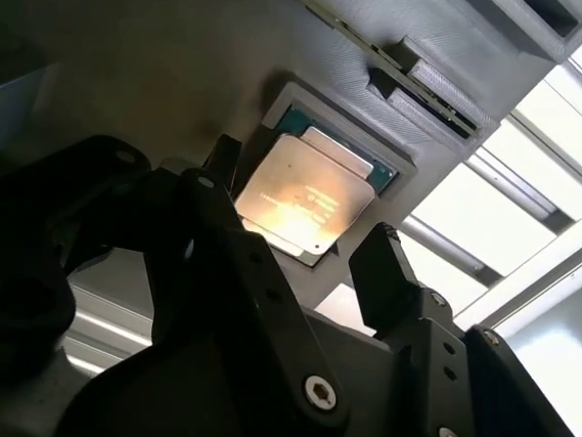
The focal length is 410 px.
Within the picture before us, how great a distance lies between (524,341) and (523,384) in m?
0.16

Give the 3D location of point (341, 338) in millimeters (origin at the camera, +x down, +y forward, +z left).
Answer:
(26, 88, -11)

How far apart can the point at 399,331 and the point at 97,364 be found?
0.649 ft

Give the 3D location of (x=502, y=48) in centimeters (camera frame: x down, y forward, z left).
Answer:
(-5.7, 13.4, -7.0)

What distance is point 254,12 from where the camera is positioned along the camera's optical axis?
0.420 ft

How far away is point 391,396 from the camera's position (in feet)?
0.26

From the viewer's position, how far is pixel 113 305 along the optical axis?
206mm

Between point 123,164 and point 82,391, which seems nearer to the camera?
point 82,391

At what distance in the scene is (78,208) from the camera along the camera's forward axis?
0.08 metres

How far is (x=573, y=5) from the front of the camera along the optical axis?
10.8 cm

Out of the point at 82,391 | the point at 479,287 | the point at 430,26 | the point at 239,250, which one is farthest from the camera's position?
the point at 479,287

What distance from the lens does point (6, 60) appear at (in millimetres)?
125

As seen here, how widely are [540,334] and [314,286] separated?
13.9 centimetres

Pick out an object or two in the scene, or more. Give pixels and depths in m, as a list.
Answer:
- cpu [312, 195]: 0.148 m

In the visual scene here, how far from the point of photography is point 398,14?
12.9 cm

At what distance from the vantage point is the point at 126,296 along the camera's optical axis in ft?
0.64

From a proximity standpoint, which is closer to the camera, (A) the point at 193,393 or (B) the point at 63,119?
(A) the point at 193,393

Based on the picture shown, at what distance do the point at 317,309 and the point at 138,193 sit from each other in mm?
130
